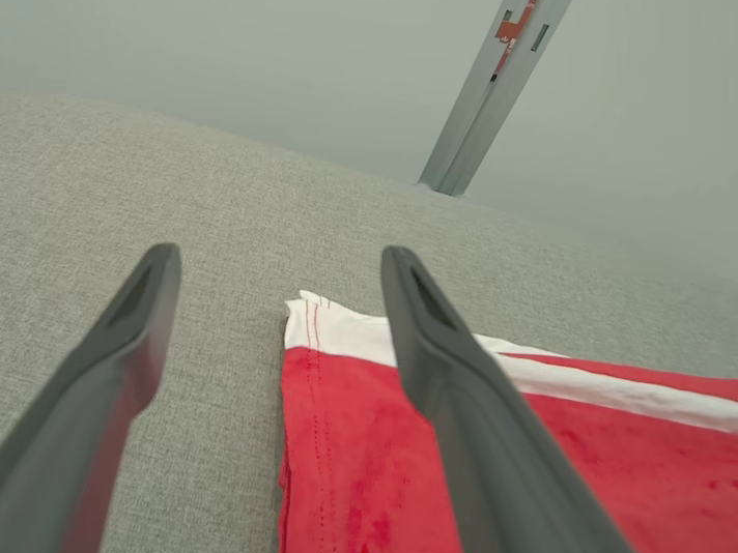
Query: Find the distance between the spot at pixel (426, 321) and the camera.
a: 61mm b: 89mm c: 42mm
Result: b
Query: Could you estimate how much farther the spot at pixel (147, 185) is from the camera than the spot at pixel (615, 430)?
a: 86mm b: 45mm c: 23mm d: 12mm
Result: b
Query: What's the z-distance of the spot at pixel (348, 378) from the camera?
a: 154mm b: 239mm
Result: b
